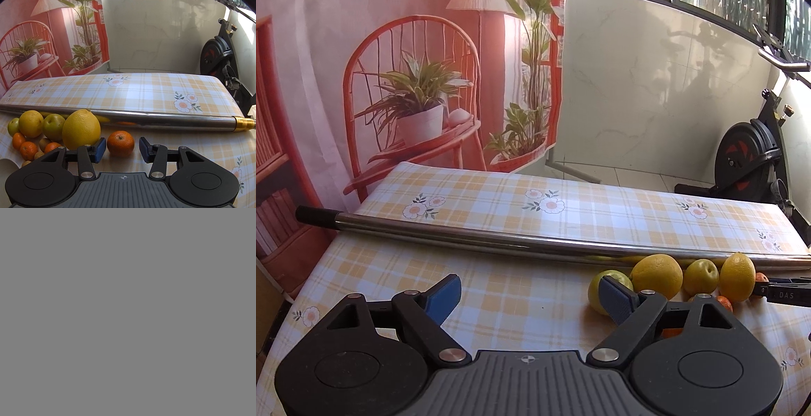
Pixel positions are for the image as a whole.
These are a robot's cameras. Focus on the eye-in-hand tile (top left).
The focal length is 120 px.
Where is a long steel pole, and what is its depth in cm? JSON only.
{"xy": [144, 117], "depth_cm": 17.9}
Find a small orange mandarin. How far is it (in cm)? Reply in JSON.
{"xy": [120, 143], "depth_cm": 15.0}
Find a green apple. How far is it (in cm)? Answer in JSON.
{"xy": [52, 127], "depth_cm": 16.6}
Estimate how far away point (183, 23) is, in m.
0.820
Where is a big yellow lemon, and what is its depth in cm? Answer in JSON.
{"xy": [81, 128], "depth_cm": 14.5}
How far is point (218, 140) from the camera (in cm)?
15.6
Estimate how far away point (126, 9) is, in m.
0.814
